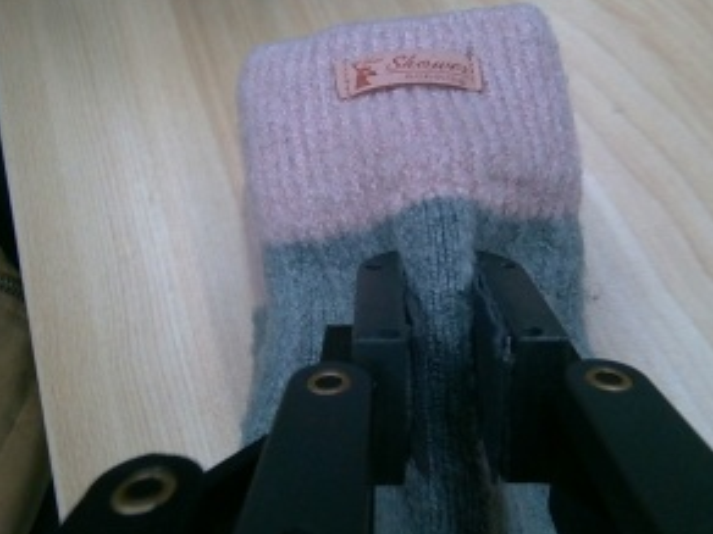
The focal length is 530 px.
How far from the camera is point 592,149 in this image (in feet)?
0.640

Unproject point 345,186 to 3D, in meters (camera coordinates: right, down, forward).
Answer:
(-0.002, -0.017, 0.115)

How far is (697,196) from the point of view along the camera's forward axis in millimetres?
185

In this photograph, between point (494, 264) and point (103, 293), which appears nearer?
point (494, 264)

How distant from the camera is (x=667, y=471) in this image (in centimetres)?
5.0

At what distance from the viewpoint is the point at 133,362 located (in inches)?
7.35

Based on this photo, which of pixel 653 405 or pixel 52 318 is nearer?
pixel 653 405

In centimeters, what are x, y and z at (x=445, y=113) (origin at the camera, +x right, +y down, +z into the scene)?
(1.8, -3.2, 10.7)

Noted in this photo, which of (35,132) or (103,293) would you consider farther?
(35,132)

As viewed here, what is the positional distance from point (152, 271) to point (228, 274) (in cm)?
2.8

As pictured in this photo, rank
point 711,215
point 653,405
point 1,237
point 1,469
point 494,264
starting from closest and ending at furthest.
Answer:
point 653,405 < point 494,264 < point 711,215 < point 1,469 < point 1,237

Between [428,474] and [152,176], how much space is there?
16.7 centimetres

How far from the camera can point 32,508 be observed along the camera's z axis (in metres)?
0.243

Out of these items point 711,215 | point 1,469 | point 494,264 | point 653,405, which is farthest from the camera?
point 1,469

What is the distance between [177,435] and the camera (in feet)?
0.580

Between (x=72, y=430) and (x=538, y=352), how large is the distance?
0.167 meters

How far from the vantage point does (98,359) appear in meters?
0.188

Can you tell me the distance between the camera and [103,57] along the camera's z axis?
234 mm

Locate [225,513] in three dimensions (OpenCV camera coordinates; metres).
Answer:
(-0.015, 0.029, 0.063)

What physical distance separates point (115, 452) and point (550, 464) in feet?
0.495

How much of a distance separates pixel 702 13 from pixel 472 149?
0.181 meters

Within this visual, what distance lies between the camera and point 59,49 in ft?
0.782

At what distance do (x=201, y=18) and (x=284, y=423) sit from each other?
22.4cm
